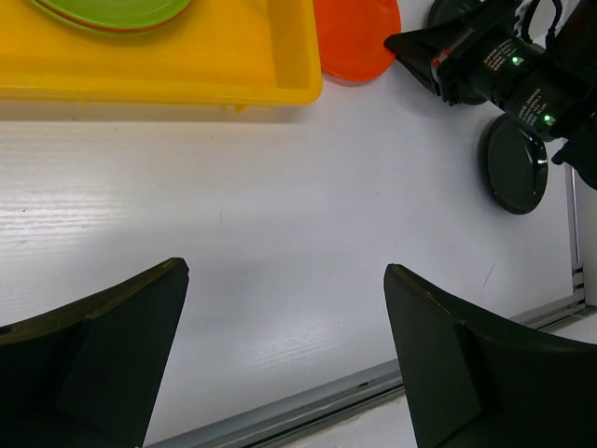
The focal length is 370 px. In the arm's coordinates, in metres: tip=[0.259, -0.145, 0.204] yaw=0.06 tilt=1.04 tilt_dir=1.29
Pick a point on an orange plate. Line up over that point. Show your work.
Orange plate: at (353, 27)
Where the gripper would land: (183, 258)
Offset right in the image ~ 0.174 m
Offset up in the image ~ 0.255 m
Image right, in the arm's axes = (cos(yaw), sin(yaw)) = (cos(0.06), sin(0.06)) = (0.998, 0.060)
Image up, in the arm's axes = (-sin(yaw), cos(yaw)) = (-0.060, 0.998)
Move = offset right * image right + offset up * image up = 0.174 * (0.998, 0.060) + 0.255 * (-0.060, 0.998) = (0.158, 0.265) m
Target = tip + move = (0.259, -0.145) + (0.158, 0.265) = (0.417, 0.120) m
Length of the move = sqrt(0.158**2 + 0.265**2) = 0.309 m
Lined up before moving (within 0.02 m)? 0.309 >= 0.02, so no
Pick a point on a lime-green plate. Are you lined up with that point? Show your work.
Lime-green plate: at (117, 16)
Where the gripper would land: (183, 258)
Offset right in the image ~ -0.060 m
Offset up in the image ~ 0.188 m
Image right, in the arm's axes = (cos(yaw), sin(yaw)) = (cos(0.06), sin(0.06)) = (0.998, 0.060)
Image up, in the arm's axes = (-sin(yaw), cos(yaw)) = (-0.060, 0.998)
Move = offset right * image right + offset up * image up = -0.060 * (0.998, 0.060) + 0.188 * (-0.060, 0.998) = (-0.071, 0.184) m
Target = tip + move = (0.259, -0.145) + (-0.071, 0.184) = (0.188, 0.039) m
Length of the move = sqrt((-0.071)**2 + 0.184**2) = 0.197 m
Lined up (within 0.02 m)? 0.197 >= 0.02, so no
